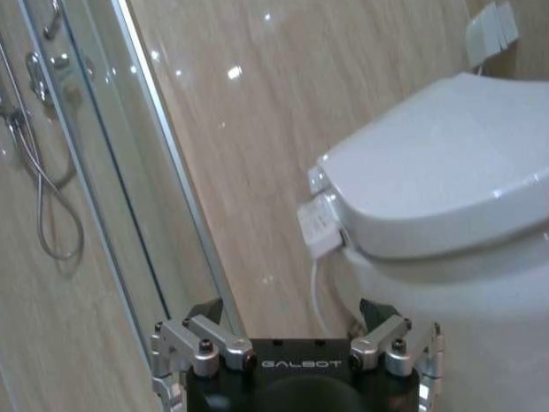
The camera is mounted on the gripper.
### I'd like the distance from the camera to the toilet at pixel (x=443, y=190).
The toilet at pixel (x=443, y=190) is at a depth of 332 mm.

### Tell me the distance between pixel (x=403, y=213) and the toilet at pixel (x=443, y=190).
The segment joining pixel (x=403, y=213) and the toilet at pixel (x=443, y=190) has a length of 48 mm.

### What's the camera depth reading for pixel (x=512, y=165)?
Pixel (x=512, y=165) lies at roughly 289 mm from the camera.

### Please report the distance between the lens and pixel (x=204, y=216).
The estimated depth of pixel (x=204, y=216) from the camera is 929 mm.

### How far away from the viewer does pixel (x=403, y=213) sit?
The depth at pixel (x=403, y=213) is 348 mm.

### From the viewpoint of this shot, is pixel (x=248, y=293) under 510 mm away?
nope

